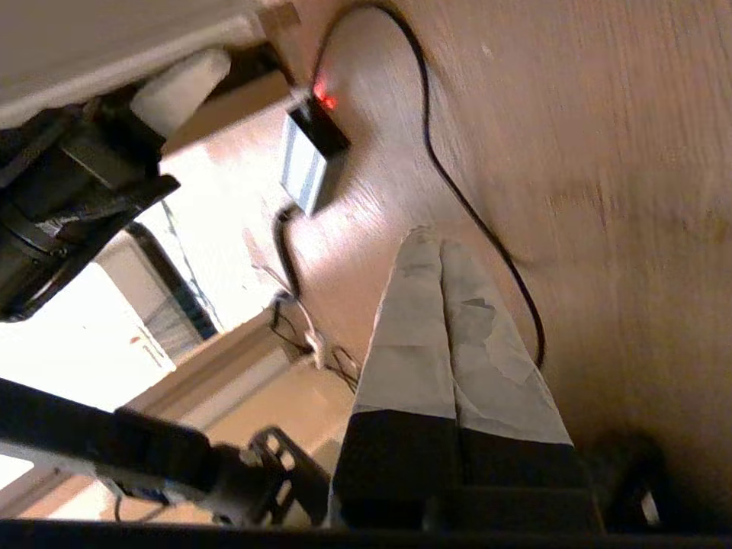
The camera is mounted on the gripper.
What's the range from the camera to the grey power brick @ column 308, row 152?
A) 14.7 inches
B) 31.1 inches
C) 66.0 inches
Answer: B
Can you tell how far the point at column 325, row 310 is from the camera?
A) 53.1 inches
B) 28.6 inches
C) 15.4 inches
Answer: A
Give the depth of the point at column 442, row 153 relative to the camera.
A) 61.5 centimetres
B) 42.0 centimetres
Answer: A
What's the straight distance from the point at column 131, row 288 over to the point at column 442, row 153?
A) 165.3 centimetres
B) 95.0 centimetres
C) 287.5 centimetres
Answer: C
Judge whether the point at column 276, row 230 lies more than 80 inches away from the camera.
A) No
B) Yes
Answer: A
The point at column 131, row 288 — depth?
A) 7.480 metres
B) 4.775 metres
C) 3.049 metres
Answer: C
